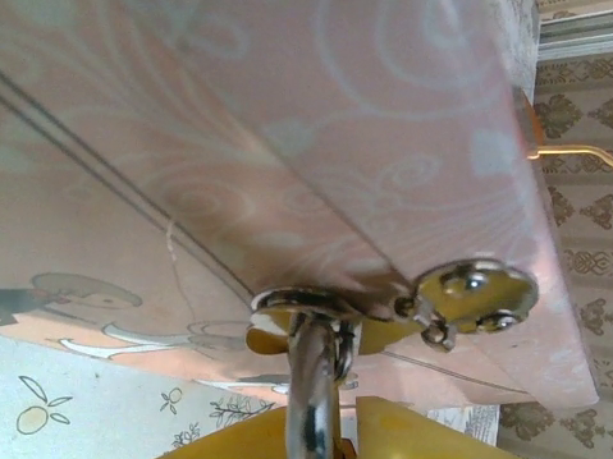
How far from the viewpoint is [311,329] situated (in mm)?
70

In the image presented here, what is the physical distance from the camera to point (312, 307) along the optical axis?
0.243ft

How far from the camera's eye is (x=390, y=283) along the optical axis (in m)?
0.072

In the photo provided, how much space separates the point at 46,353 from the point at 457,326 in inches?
4.80

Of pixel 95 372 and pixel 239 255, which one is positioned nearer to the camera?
pixel 239 255

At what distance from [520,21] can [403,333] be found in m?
0.621

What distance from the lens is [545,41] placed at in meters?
0.726

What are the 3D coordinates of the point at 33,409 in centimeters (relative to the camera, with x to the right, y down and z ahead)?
(-7.8, 5.2, 14.2)

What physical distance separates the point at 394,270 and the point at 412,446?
0.027 meters

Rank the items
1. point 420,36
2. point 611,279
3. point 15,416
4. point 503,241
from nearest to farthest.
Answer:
point 420,36, point 503,241, point 15,416, point 611,279

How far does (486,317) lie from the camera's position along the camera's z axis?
2.85 inches

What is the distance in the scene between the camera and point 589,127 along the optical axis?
0.689 meters

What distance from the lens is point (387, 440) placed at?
0.240 ft

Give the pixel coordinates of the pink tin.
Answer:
[229, 128]

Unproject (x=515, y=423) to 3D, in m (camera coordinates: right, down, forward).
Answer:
(0.280, 0.261, 0.650)

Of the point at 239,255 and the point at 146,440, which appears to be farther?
the point at 146,440

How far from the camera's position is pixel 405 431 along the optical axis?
2.98 inches
